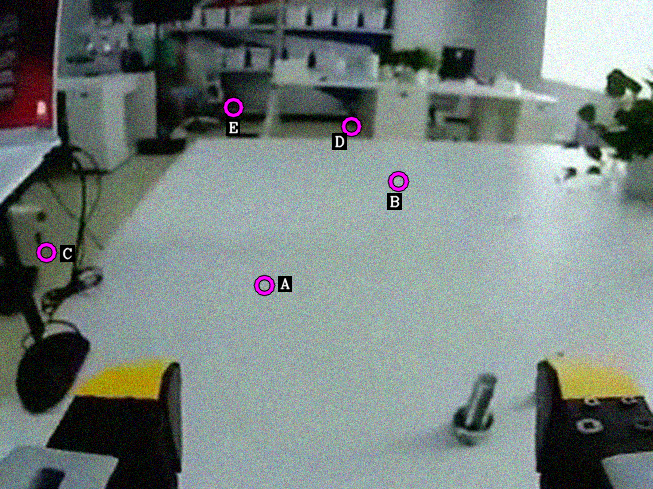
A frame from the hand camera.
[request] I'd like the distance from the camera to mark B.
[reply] Approx. 0.92 metres.
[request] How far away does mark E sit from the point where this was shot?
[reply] Approx. 4.91 metres.
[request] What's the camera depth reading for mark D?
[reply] Approx. 4.71 metres.
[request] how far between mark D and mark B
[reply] Approx. 3.98 metres.
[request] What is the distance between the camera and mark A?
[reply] Approx. 0.54 metres.
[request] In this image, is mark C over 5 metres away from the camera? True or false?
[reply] False.
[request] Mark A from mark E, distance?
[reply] Approx. 4.83 metres.
